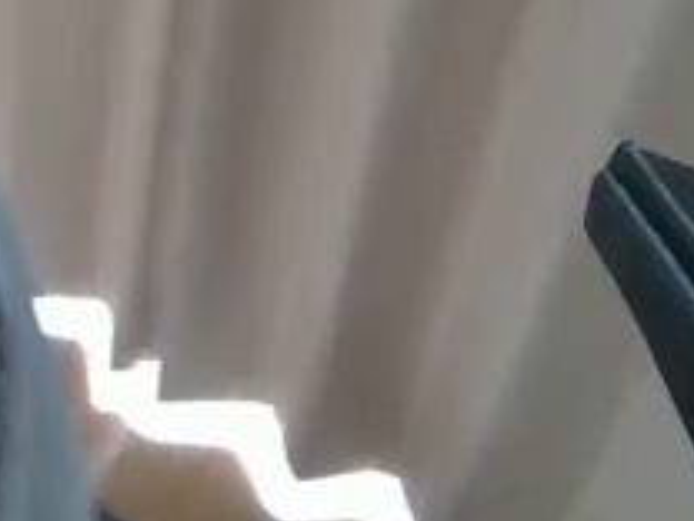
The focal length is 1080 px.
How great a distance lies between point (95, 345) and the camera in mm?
1255

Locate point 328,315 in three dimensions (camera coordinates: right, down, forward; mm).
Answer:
(-21, 51, 1049)

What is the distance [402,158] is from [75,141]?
35.5cm

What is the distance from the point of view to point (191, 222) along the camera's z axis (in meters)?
1.048

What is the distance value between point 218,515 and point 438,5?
584 mm

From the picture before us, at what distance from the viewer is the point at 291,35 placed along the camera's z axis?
0.912 m

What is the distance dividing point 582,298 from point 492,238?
0.282ft

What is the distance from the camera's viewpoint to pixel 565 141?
0.873m

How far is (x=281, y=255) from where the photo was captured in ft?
3.485

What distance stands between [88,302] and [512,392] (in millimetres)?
484

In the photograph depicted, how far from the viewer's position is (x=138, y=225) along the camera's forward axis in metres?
1.125

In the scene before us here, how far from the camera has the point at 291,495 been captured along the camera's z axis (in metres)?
1.164

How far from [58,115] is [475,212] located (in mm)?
416

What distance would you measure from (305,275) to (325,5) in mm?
278

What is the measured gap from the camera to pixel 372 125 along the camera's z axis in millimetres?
903

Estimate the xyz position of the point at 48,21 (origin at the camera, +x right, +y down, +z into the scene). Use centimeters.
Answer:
(-27.8, -22.4, 97.6)

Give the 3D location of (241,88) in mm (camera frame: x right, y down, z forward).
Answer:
(-93, -151, 942)

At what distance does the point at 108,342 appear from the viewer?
1248 mm
